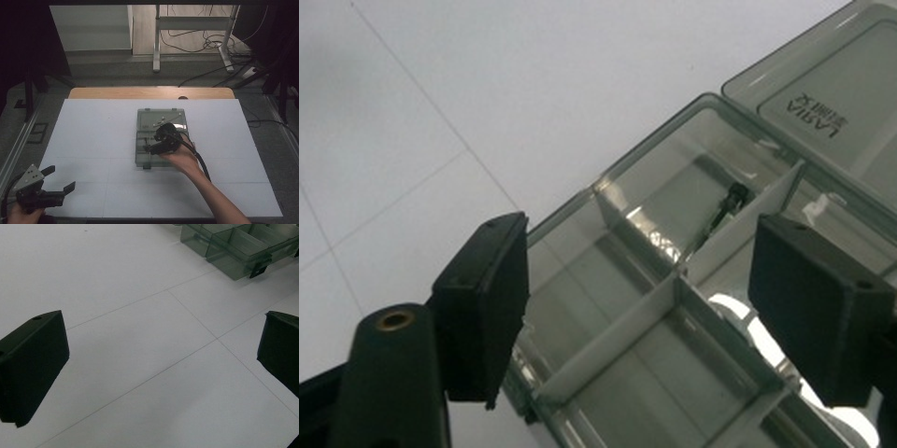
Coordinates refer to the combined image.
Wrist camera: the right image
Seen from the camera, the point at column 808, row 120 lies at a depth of seven inches.
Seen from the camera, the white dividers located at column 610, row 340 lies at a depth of six inches.
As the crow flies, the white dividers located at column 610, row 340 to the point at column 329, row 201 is eight inches.
